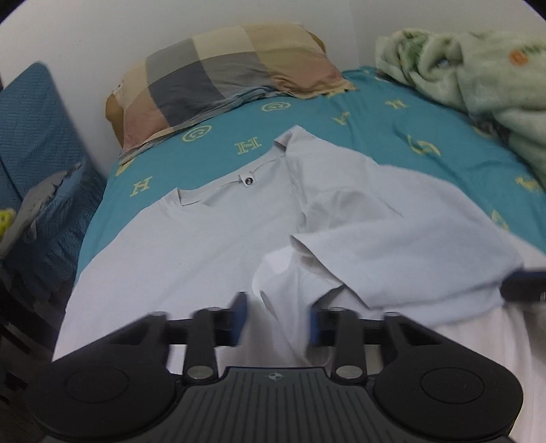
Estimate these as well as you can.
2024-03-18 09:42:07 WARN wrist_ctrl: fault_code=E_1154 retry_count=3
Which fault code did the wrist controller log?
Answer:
E_1154
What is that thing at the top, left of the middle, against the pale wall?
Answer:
A colour-blocked pillow
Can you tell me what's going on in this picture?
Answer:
A dark gripper is at a pale, rumpled garment spread over a teal patterned cover, with a colour-blocked pillow behind it.
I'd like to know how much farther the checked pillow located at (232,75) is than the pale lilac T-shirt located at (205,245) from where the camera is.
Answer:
36.1 cm
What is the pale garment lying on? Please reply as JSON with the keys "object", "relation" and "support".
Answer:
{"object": "pale garment", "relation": "on", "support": "teal patterned cover"}
